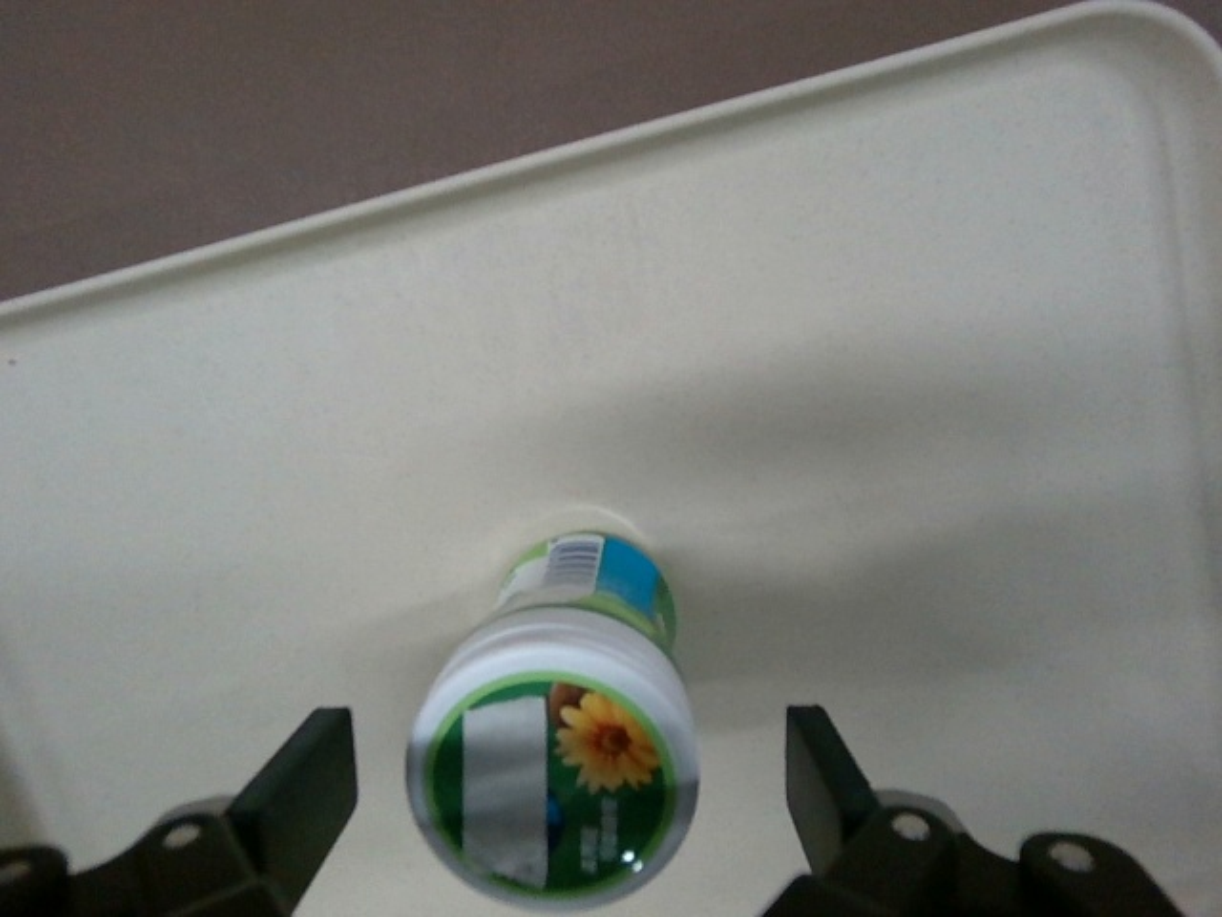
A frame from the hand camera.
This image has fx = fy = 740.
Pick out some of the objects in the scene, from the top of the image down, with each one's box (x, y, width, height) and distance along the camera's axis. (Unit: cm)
white tray: [0, 4, 1222, 913], 20.1 cm
white plastic bottle: [407, 533, 292, 376], 13.1 cm

